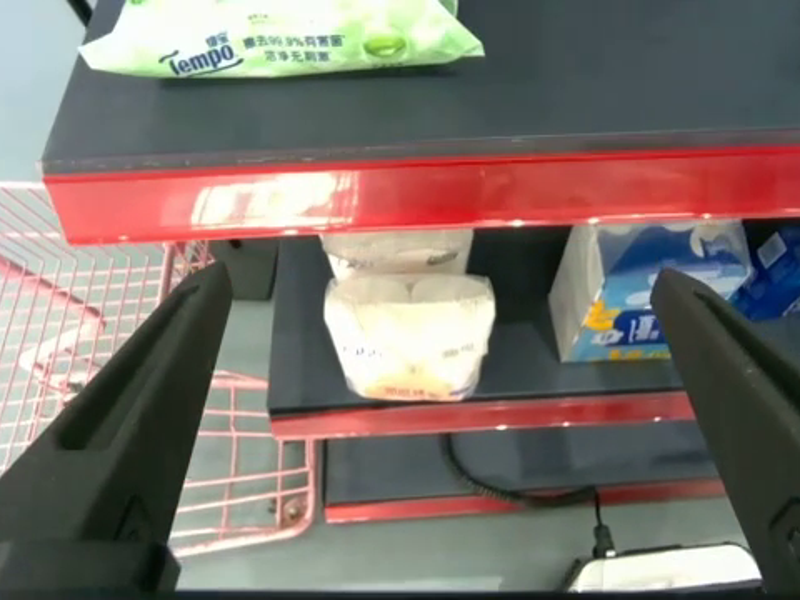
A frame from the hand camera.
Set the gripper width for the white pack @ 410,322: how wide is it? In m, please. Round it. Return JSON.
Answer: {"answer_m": 0.15}
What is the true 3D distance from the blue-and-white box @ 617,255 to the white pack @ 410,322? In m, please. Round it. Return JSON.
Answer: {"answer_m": 0.20}
